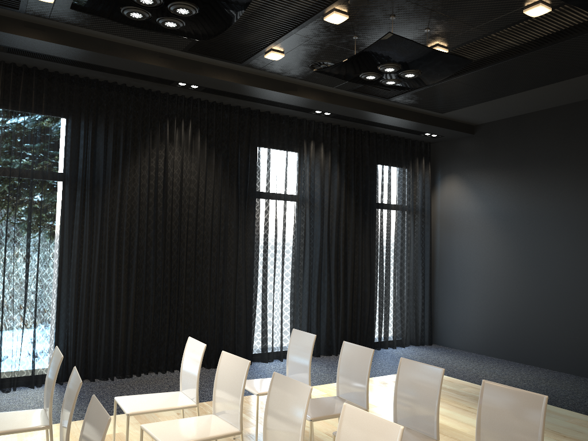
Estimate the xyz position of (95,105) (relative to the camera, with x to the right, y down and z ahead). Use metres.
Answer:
(-2.28, -1.32, 5.86)

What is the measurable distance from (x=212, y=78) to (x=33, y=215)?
2.49 meters

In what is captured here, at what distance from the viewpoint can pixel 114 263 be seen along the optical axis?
588cm

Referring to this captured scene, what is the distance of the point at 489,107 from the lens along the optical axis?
23.9 ft

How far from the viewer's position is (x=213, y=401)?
3.37 metres

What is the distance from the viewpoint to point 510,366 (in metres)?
7.18

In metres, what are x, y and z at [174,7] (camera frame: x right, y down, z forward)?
(-0.84, -1.50, 3.59)

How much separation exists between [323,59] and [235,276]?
294 cm

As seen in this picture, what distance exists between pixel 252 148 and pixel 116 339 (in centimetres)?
301

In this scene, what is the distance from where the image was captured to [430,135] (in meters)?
8.48

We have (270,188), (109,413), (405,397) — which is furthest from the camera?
(270,188)

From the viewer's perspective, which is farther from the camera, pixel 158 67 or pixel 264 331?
pixel 264 331

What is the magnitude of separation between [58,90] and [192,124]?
61.7 inches

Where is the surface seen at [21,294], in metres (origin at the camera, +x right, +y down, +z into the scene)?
(-2.87, 0.78, 5.37)

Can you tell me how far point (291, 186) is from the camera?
23.8ft

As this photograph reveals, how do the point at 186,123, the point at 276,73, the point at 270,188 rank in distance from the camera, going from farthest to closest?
the point at 270,188
the point at 186,123
the point at 276,73

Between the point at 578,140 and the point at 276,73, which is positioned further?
the point at 578,140

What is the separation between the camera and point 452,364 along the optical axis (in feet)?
23.7

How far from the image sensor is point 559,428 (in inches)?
182

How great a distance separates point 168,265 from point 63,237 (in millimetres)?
1224

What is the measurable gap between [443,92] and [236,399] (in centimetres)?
503

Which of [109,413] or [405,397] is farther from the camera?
[109,413]

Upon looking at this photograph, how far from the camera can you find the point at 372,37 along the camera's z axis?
5021mm
